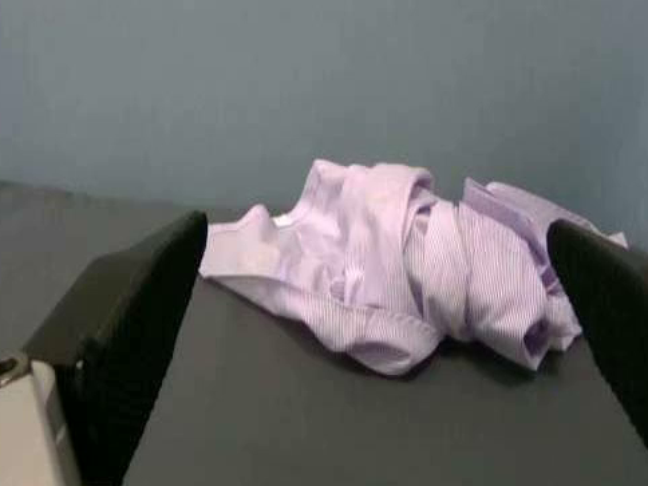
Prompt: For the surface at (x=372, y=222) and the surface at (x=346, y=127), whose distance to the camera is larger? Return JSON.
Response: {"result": "surface at (x=346, y=127)"}

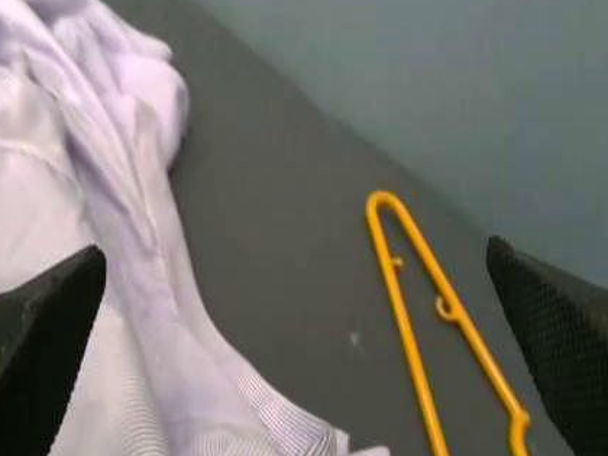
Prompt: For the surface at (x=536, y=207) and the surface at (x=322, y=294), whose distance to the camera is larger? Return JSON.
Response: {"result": "surface at (x=536, y=207)"}

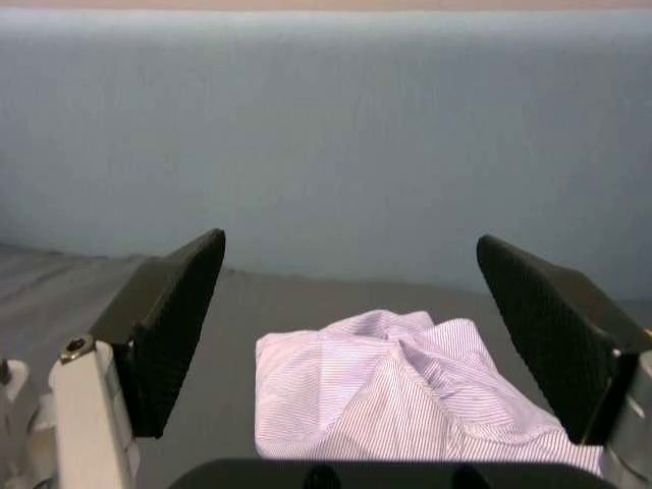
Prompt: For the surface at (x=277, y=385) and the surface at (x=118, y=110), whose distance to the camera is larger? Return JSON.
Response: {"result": "surface at (x=118, y=110)"}

